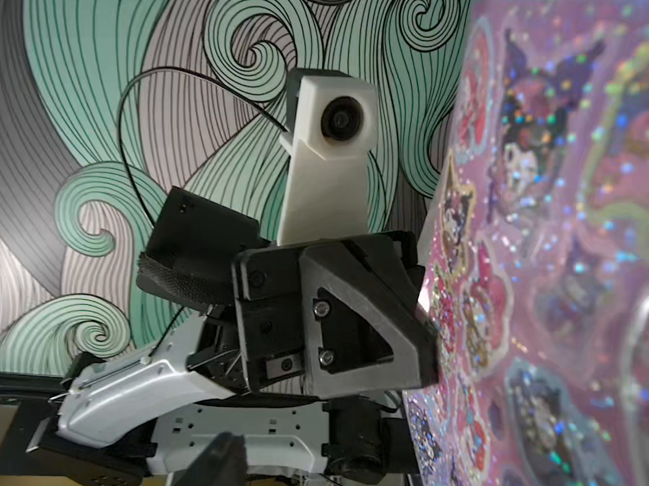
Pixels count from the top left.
Determine whether the spot at pixel (384, 460) is positioned farther from the camera than the spot at pixel (394, 151). Answer: No.
Could you figure out which of the spot at pixel (319, 177) and the spot at pixel (340, 11) is farther away? Answer: The spot at pixel (340, 11).
is the spot at pixel (323, 416) further away than 240 mm from cam Answer: Yes.
Which of the two, the spot at pixel (35, 460) or the spot at pixel (477, 353), is further from the camera? Answer: The spot at pixel (35, 460).
